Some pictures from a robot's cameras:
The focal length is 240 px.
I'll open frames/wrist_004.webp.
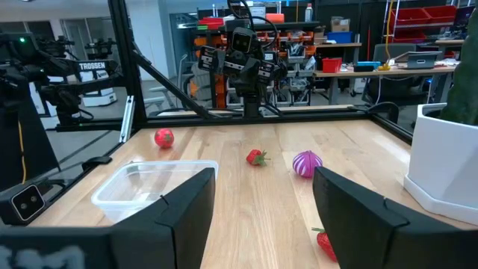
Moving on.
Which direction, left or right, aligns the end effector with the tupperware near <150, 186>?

left

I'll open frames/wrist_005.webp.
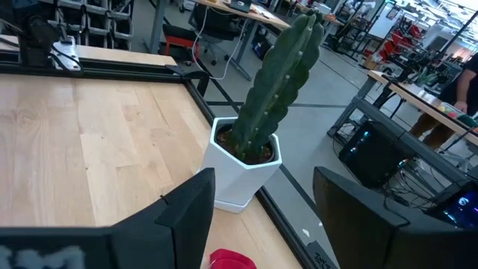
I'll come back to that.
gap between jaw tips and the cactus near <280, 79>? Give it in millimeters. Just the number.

253

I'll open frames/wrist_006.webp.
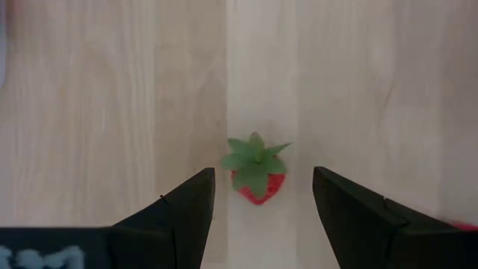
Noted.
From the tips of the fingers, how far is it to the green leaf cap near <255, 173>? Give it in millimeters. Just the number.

31

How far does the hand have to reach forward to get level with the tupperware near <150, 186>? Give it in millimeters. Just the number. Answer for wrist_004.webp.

283

